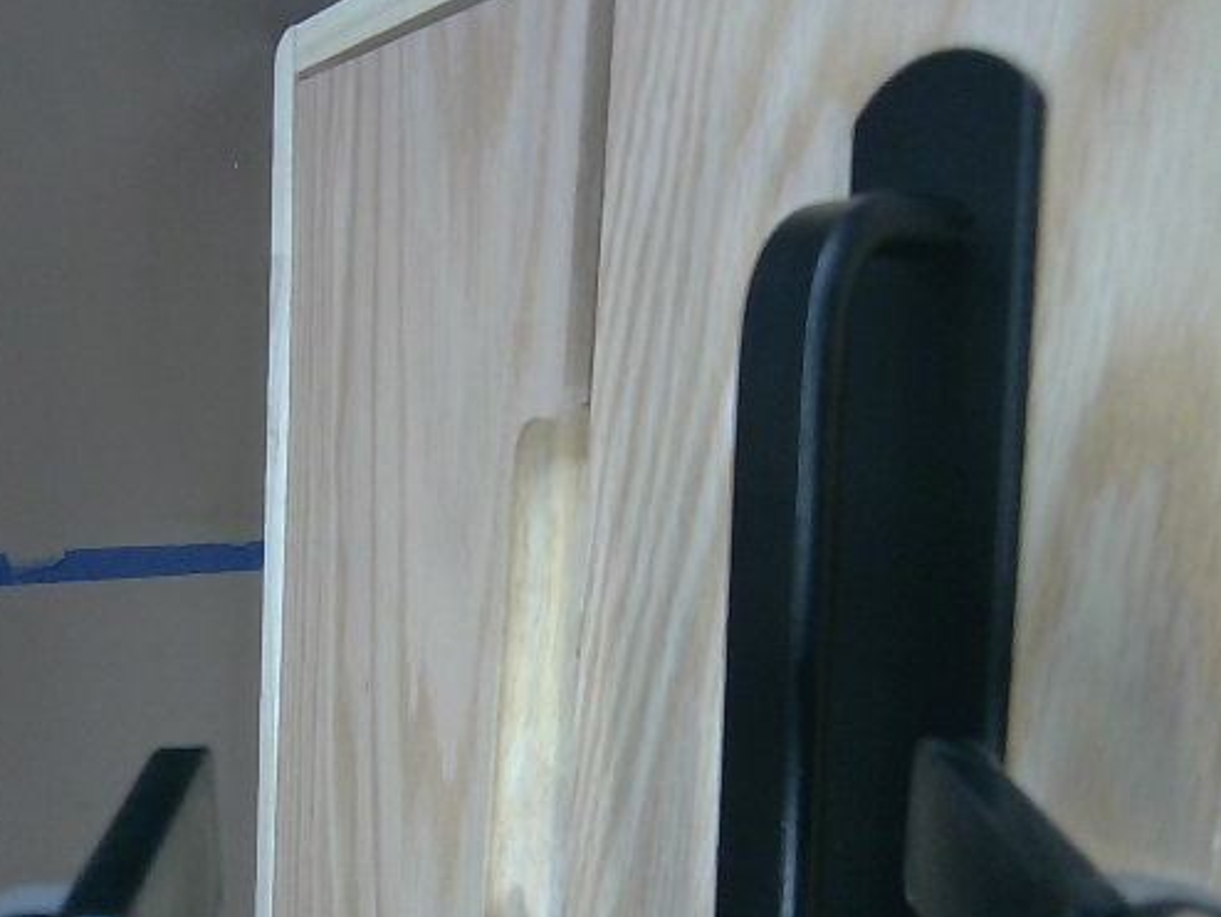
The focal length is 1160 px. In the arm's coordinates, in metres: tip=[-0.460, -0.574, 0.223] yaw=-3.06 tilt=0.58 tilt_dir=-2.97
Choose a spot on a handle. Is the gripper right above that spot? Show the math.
Handle: at (525, 863)
Spot straight below the gripper: (116, 532)
Offset right in the picture ≈ 0.045 m
Offset up in the picture ≈ -0.058 m
Picture right, in the arm's axes = (cos(yaw), sin(yaw)) = (cos(-3.06), sin(-3.06)) = (-0.997, -0.082)
Picture up, in the arm's axes = (-sin(yaw), cos(yaw)) = (0.082, -0.997)
Move = offset right × picture right + offset up × picture up = 0.045 × (-0.997, -0.082) + (-0.058) × (0.082, -0.997) = (-0.050, 0.054) m
Goal = tip + move = (-0.460, -0.574) + (-0.050, 0.054) = (-0.510, -0.520) m
Length of the move = √((-0.050)² + 0.054²) = 0.074 m
Lined up (within 0.02 m)? 0.074 ≥ 0.02, so no
